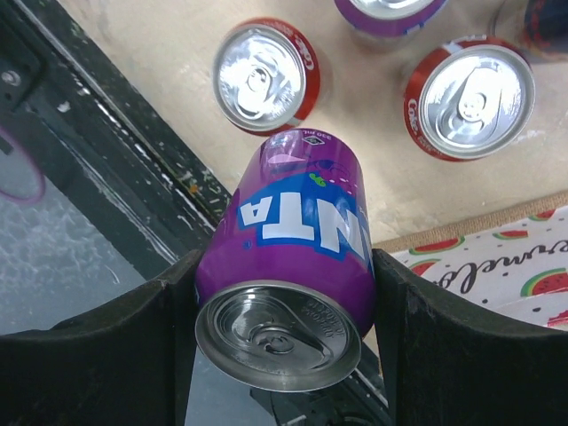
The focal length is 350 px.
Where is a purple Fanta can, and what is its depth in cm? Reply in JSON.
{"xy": [285, 281], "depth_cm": 9.7}
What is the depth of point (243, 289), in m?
0.100
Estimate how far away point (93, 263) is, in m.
0.402
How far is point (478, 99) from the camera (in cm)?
17.1
